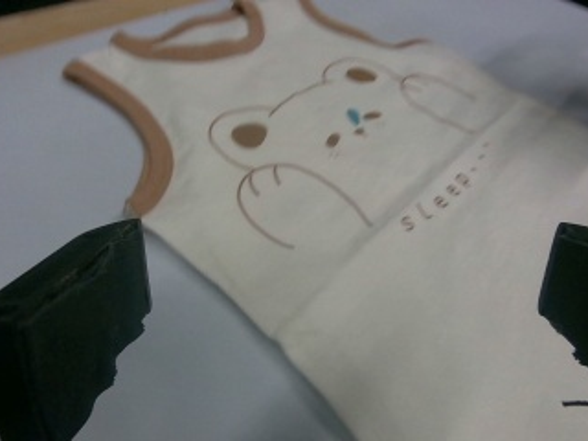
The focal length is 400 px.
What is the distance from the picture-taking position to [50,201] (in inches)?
7.83

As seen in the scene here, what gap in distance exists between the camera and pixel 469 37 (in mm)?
358

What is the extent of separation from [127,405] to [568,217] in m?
0.241

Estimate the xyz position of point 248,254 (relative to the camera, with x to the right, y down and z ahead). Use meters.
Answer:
(-0.021, 0.016, 0.188)

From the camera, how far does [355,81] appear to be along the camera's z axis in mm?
292

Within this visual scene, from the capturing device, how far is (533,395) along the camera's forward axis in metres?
0.156

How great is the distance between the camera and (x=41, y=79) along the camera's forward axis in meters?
0.259

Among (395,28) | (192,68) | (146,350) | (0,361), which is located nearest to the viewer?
(0,361)

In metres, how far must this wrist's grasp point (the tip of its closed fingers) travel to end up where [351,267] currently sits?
0.079

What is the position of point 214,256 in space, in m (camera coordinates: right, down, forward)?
(-0.037, 0.017, 0.186)

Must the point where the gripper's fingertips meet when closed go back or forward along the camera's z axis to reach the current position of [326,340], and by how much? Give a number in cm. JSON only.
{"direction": "forward", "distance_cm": 5.2}

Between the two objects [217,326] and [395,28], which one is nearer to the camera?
[217,326]

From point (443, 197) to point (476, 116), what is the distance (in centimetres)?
9.4

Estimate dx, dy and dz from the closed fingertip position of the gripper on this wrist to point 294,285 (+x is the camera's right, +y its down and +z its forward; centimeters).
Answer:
(-1.3, 2.7, 6.8)

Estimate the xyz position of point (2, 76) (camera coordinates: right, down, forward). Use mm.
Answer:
(-185, -92, 258)

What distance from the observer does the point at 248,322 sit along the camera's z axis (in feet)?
0.550

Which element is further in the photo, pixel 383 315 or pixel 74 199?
pixel 74 199

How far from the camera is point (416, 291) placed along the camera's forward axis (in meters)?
0.182

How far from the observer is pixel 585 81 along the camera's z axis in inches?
13.01

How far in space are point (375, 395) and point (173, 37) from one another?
28.5 cm

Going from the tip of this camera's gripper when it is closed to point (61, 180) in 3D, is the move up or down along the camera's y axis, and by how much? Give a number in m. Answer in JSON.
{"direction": "up", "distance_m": 0.022}

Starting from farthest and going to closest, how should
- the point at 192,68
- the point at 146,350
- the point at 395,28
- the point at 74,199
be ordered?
the point at 395,28 → the point at 192,68 → the point at 74,199 → the point at 146,350

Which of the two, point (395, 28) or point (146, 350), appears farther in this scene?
point (395, 28)

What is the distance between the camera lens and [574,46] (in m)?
0.372

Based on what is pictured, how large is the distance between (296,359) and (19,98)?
22.9 cm

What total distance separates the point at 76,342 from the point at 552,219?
24.0cm

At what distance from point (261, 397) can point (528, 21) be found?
44.9cm
